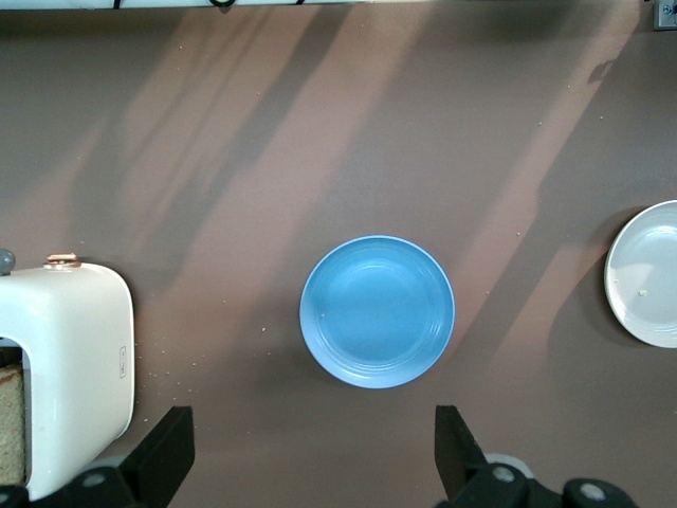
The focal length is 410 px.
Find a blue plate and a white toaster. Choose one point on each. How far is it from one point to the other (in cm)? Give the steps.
Blue plate: at (378, 311), depth ≈ 54.5 cm
White toaster: at (69, 360), depth ≈ 39.4 cm
Gap across the image ≈ 31.3 cm
Depth gap = 54.5 - 39.4 = 15.1 cm
Total distance = sqrt(gap across the image^2 + depth gap^2) = sqrt(31.3^2 + 15.1^2) = 34.8 cm
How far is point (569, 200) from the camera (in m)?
0.552
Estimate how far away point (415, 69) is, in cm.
53.1
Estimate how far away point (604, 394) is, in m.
0.573
